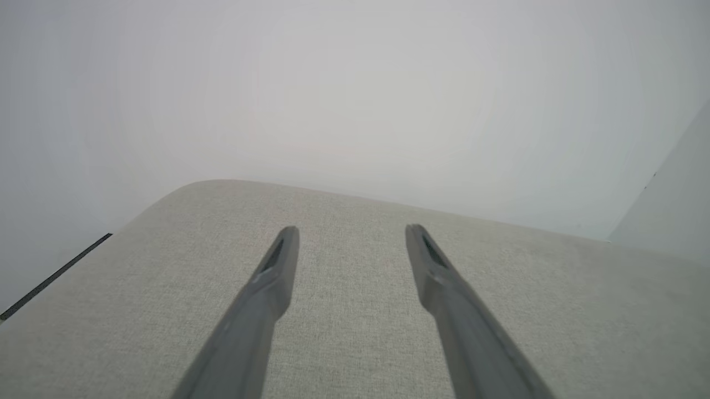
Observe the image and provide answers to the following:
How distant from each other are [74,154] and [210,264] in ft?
1.89

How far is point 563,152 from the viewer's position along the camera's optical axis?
0.61m

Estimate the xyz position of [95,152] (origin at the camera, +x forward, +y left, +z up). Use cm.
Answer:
(58.3, 57.2, 8.6)

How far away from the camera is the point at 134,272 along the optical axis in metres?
0.27

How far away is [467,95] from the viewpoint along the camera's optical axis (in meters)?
0.55

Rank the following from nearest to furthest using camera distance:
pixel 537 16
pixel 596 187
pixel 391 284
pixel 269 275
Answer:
pixel 269 275
pixel 391 284
pixel 537 16
pixel 596 187

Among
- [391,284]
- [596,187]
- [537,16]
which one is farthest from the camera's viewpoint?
[596,187]

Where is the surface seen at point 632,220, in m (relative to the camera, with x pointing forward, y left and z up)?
(0.710, -0.757, -0.079)

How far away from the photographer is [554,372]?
0.730ft

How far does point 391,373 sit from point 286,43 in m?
0.53

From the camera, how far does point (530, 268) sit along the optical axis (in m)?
0.34

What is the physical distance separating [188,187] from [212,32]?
11.14 inches

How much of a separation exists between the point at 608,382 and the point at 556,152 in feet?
1.71

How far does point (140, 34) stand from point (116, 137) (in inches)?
8.91

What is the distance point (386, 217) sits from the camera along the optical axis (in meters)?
0.42

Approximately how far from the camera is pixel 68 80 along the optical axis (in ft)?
1.68

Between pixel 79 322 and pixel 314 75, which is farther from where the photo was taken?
pixel 314 75

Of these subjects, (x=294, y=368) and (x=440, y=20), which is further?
(x=440, y=20)

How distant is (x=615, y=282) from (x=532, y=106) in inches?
14.53

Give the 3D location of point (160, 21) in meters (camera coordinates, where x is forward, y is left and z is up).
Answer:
(0.472, 0.347, 0.304)

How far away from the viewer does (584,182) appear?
25.28 inches

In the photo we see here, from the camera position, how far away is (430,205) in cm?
66.1

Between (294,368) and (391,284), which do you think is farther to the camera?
(391,284)
